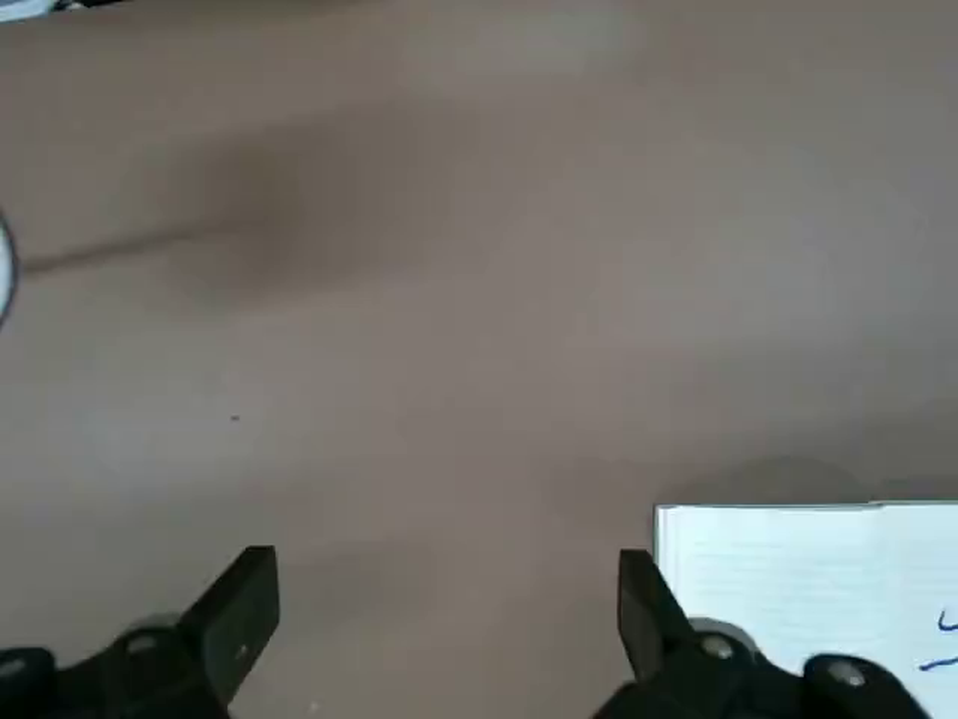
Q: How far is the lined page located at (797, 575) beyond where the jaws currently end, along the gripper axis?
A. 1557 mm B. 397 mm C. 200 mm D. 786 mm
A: C
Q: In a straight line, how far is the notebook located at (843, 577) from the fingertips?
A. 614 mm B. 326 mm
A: B
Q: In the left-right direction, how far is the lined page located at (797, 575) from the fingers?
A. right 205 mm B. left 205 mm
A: A
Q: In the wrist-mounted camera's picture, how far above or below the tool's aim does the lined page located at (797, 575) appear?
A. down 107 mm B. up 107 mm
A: A
